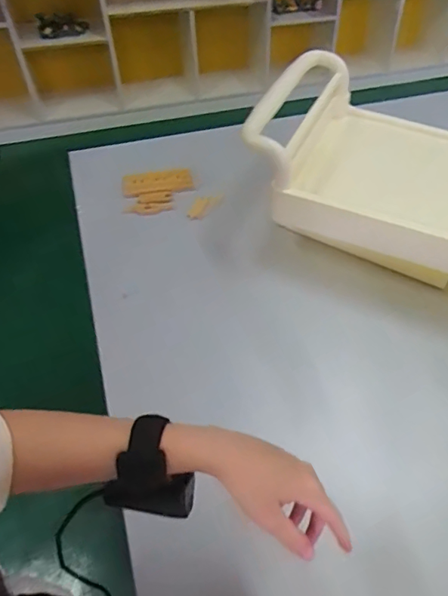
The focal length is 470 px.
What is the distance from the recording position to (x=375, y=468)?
62.6 centimetres

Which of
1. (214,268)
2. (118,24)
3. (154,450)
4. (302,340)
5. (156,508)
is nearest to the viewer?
(154,450)

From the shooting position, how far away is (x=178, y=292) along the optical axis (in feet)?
2.671

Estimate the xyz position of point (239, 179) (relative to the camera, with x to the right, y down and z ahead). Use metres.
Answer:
(0.030, -0.233, 0.917)

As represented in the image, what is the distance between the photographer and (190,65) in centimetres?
252.0

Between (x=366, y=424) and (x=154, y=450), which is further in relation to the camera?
(x=366, y=424)

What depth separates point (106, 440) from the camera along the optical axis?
1.230 ft

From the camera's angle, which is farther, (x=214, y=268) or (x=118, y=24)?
(x=118, y=24)

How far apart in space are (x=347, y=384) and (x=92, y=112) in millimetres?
2280

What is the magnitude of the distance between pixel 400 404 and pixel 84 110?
237.5 centimetres

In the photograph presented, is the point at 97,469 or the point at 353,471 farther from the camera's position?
the point at 353,471

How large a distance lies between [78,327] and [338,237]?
2.894ft

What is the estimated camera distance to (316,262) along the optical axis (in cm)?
78.9

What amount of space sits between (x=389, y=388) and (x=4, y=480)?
492 millimetres

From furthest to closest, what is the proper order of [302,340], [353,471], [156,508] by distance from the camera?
[302,340], [353,471], [156,508]

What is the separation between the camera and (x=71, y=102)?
96.12 inches

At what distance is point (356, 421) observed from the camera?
0.667 meters

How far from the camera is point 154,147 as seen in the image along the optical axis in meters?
1.000

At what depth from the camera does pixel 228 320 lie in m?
0.796

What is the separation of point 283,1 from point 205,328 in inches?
85.15

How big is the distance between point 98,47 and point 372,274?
210.3cm

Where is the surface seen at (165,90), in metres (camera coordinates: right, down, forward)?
(-0.322, -1.155, 2.604)

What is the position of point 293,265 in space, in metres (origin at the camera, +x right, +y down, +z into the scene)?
(0.120, -0.055, 0.803)
